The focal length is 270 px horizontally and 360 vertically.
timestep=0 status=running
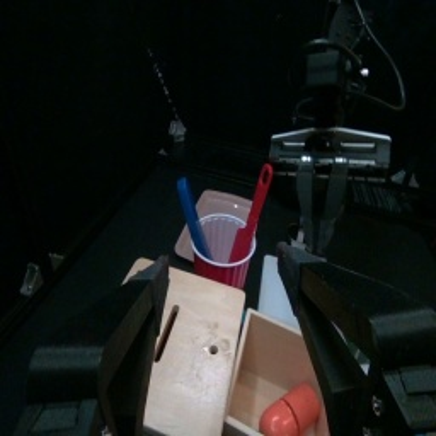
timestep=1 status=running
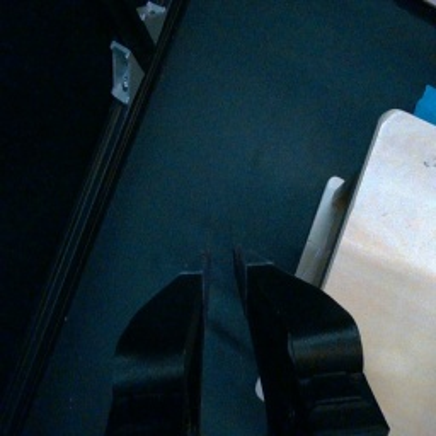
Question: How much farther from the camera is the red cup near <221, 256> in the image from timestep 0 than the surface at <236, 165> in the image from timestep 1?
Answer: 19.9 cm.

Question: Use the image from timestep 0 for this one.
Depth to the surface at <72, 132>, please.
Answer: 48.9 cm.

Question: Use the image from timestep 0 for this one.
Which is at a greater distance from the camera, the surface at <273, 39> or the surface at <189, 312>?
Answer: The surface at <273, 39>.

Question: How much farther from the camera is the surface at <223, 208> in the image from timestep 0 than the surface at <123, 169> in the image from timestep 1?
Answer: 38.6 cm.

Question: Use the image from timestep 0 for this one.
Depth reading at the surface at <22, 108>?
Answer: 39.3 cm.

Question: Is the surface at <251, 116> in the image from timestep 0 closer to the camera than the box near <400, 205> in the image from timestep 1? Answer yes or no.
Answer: No.

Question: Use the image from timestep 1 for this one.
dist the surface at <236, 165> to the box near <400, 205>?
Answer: 15.6 cm.

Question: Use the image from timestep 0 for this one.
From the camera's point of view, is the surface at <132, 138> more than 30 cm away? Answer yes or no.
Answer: Yes.

